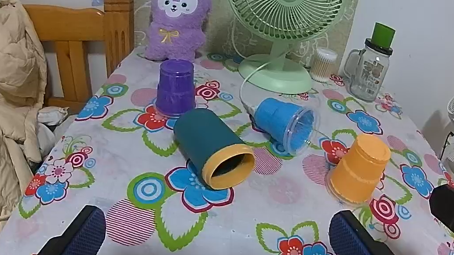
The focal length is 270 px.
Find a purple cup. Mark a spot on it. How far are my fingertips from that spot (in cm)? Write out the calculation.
Where the fingertips would meet: at (215, 201), depth ~ 13.1 cm
Purple cup: at (177, 88), depth ~ 40.6 cm
Ahead = object depth - fingertip depth = 40.6 - 13.1 = 27.5 cm
Right of the fingertips ~ -5.8 cm
Down from the fingertips ~ -9.9 cm
Distance = sqrt(ahead**2 + right**2 + down**2) = sqrt(27.5**2 + (-5.8)**2 + (-9.9)**2) = 29.8 cm
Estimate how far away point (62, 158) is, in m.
0.325
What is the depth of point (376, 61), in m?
0.528
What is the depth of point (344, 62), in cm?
67.2
